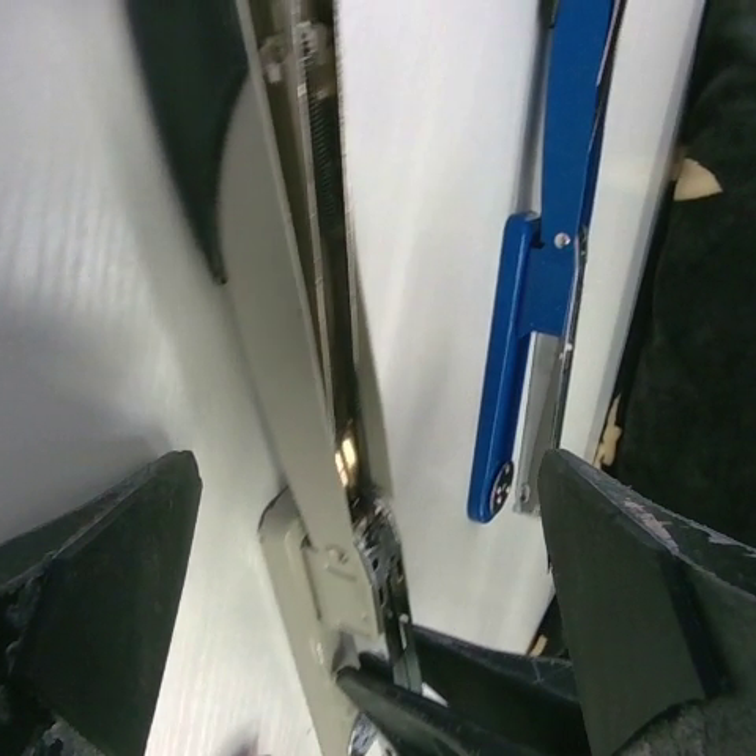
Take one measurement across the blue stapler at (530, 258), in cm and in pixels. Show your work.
Physical size: about 3.3 cm
Opposite edges: (502, 254), (581, 266)
Size in pixels = sqrt((581 - 502)^2 + (266 - 254)^2) = 80 px
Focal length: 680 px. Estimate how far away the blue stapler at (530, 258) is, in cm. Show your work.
Depth = focal length * physical size / size in pixels = 680 * 3.3 / 80 = 28.1 cm
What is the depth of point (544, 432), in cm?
31.3
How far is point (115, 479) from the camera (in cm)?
13.8
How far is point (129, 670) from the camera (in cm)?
10.6
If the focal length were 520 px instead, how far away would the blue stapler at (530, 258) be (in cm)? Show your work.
Depth = focal length * physical size / size in pixels = 520 * 3.3 / 80 = 21.4 cm
